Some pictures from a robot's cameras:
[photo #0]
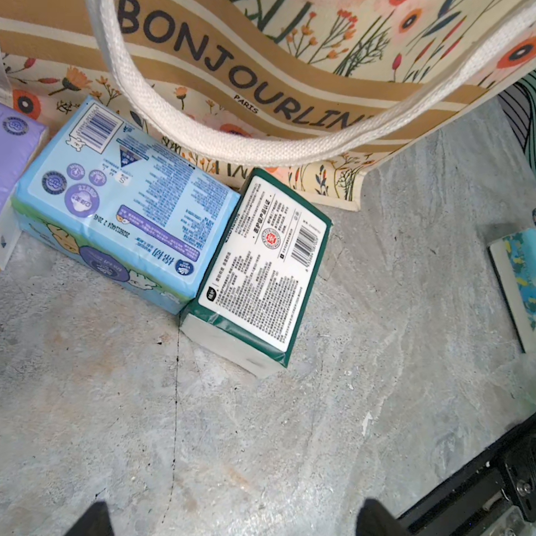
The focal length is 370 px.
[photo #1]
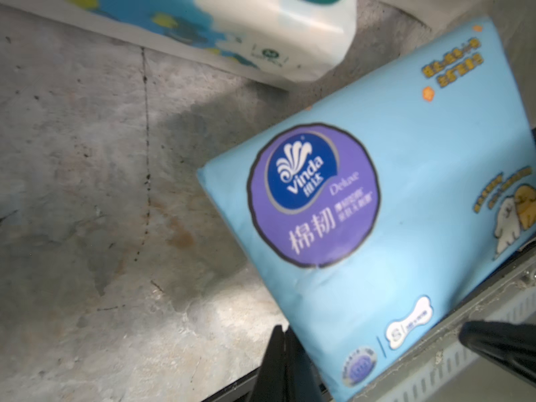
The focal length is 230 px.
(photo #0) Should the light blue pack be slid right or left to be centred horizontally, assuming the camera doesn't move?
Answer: right
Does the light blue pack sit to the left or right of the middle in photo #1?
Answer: right
